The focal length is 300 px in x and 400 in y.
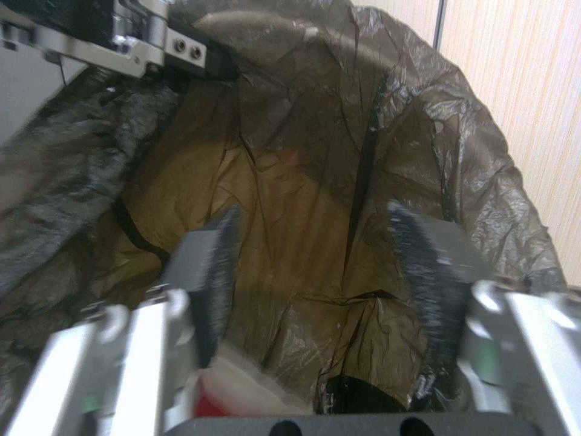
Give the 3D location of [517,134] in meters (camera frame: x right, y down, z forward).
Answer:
(0.527, -0.149, 0.670)

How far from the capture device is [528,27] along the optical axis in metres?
0.602

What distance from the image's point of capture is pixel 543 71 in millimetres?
597

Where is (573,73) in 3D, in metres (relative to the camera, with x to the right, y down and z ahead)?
(0.543, -0.211, 0.557)

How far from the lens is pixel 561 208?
2.065 ft

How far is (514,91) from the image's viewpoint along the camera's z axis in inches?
25.82

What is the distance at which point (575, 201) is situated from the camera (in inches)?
23.78

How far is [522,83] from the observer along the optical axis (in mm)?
638

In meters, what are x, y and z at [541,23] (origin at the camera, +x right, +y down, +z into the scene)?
(0.504, -0.296, 0.582)

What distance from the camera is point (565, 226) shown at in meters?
0.632

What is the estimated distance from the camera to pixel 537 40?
1.946 ft

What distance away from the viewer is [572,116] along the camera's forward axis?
574mm
